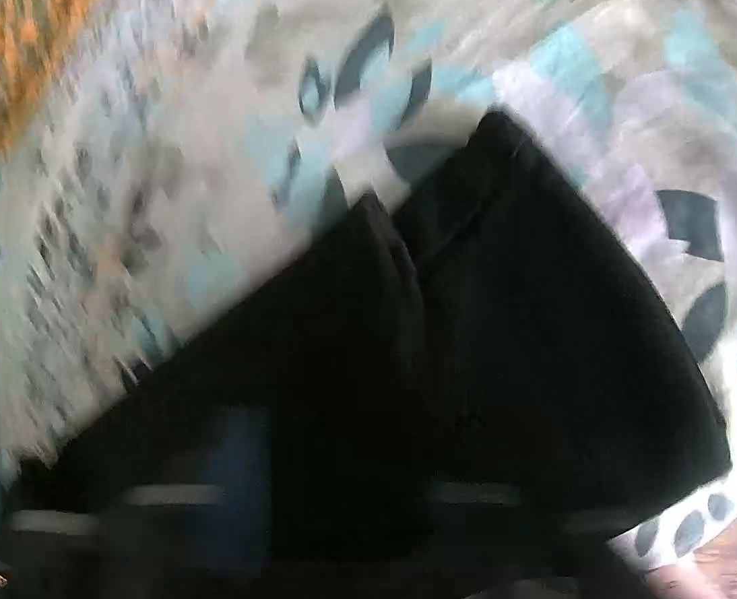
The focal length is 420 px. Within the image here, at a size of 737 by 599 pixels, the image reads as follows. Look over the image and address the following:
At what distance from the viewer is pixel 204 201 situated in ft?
0.841

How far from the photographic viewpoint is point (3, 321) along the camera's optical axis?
599 mm

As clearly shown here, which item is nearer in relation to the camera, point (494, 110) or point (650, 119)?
point (650, 119)

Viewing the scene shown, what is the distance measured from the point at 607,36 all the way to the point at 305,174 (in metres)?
0.158

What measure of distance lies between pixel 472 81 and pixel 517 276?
82 millimetres

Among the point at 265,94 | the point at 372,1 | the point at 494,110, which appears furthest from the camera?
the point at 265,94

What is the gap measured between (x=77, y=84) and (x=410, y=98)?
68.2 centimetres

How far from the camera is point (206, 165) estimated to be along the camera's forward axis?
0.861ft

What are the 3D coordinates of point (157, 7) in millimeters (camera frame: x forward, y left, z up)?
(380, 254, 377)

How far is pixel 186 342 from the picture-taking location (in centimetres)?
23.4

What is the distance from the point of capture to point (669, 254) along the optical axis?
0.336 feet

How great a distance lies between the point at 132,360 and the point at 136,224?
11.8 cm

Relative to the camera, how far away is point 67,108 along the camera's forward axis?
52.2cm

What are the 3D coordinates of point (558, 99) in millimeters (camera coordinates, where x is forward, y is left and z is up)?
(126, -70, 71)

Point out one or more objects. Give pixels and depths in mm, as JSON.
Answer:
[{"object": "sheet", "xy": [248, 81], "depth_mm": 253}, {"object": "pants", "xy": [484, 317], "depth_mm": 137}]

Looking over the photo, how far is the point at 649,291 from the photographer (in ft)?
0.357

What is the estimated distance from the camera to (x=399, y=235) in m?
0.159

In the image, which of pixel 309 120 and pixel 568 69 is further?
pixel 309 120
